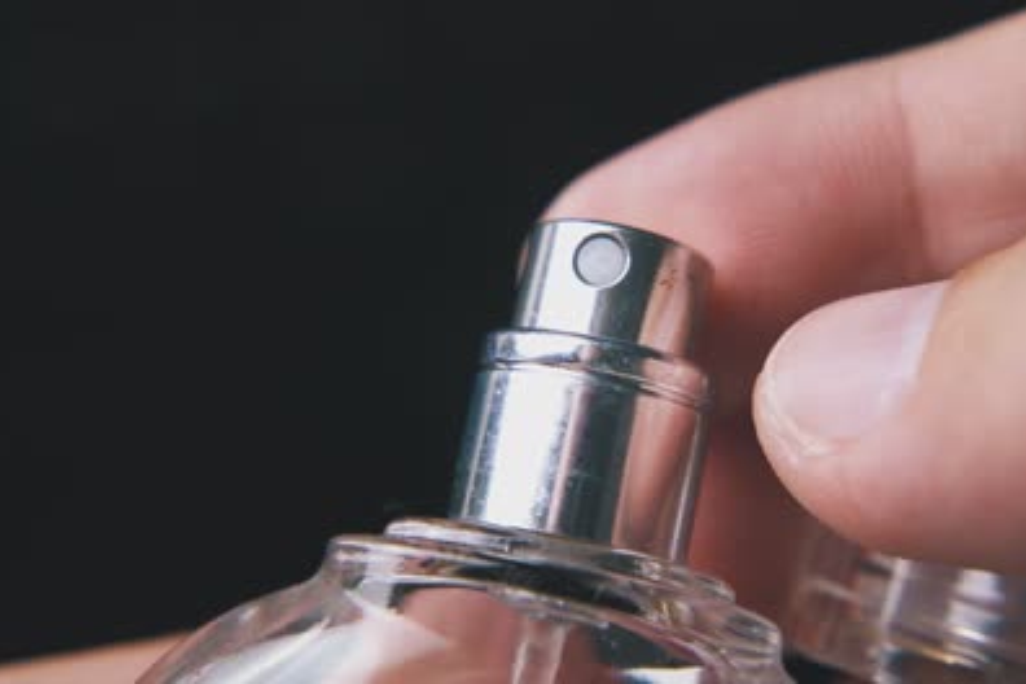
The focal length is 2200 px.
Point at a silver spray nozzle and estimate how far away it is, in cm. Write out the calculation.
Pixel: (592, 392)
Edges: (568, 535), (620, 226)
Apparent size = √((620 − 568)² + (535 − 226)²) = 313 px
True size ≈ 2.1 cm
Distance from the camera = focal length × true size / apparent size = 2200 × 2.1 / 313 = 14.8 cm
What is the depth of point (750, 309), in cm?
19.1
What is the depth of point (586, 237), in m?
0.148
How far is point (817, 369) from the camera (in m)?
0.147
